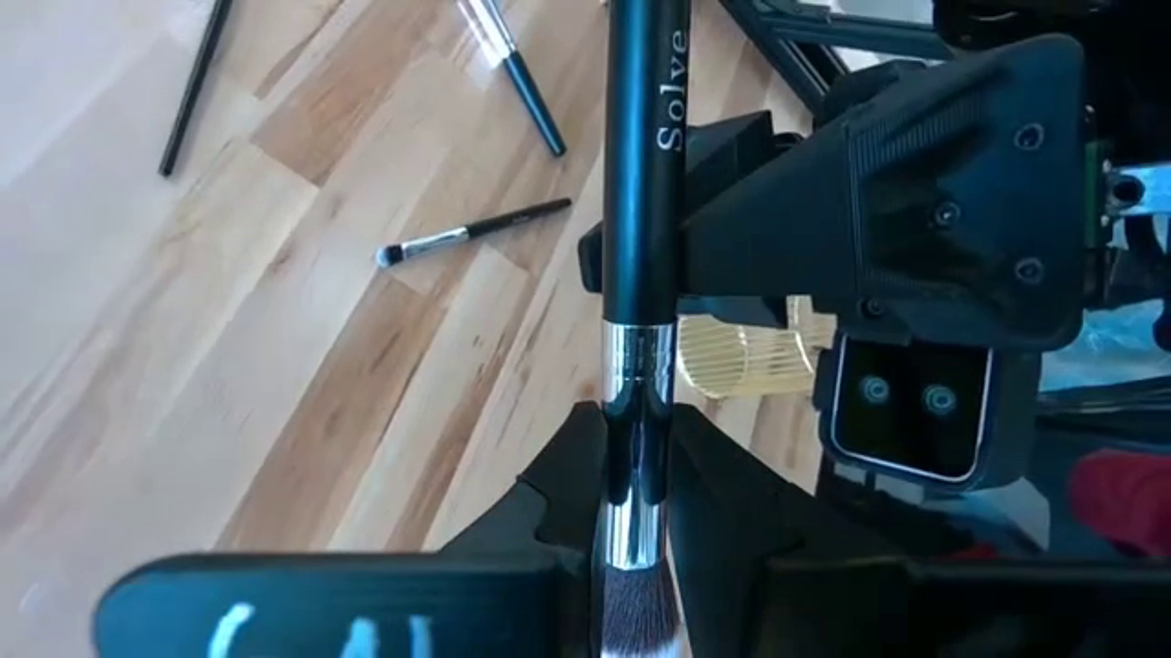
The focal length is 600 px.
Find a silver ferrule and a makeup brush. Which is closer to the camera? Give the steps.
Silver ferrule: pixel (452, 236), depth ~ 33.7 cm
Makeup brush: pixel (635, 227), depth ~ 9.2 cm
Comparison: 9.2 < 33.7
Closer: makeup brush
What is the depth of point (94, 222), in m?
0.242
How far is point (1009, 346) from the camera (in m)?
0.114
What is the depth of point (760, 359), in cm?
39.7
